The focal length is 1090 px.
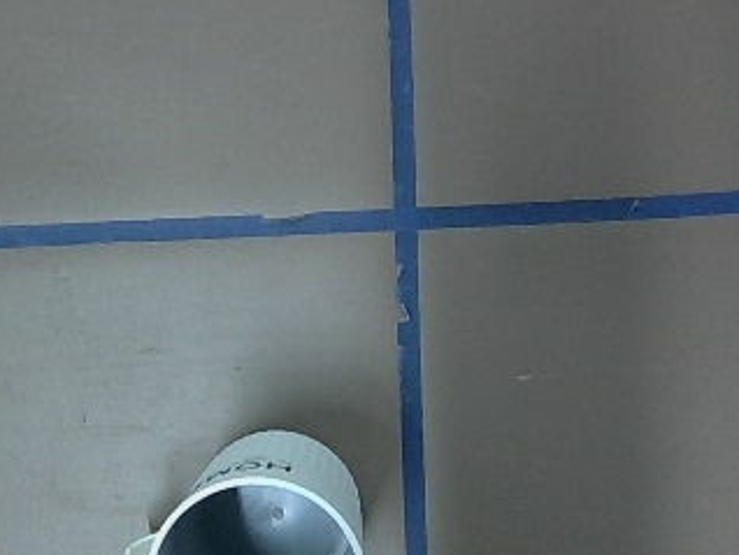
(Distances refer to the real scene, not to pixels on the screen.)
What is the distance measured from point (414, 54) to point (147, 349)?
0.585ft

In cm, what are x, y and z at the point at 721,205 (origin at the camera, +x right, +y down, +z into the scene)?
(15.4, -3.1, 48.5)

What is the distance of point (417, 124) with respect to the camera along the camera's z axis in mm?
481

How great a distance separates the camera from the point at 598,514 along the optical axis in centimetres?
50.1

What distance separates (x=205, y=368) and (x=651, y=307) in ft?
0.665

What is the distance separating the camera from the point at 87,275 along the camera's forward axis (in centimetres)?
48.9

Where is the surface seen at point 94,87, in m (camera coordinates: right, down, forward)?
(-0.122, -0.084, 0.480)

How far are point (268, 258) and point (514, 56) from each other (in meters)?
0.140

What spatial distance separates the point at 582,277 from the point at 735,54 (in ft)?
0.378

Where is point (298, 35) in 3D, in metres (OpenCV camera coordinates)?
(-0.031, -0.105, 0.477)

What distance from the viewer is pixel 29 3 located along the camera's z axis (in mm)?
475

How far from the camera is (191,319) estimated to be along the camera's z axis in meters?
0.492

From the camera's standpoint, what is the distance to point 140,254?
0.488 metres

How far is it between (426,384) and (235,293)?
0.314 ft

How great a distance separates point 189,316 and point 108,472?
0.084 meters

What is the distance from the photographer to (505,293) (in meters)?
0.490

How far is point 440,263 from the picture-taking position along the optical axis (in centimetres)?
48.8

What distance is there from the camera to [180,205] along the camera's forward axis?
48.6 centimetres
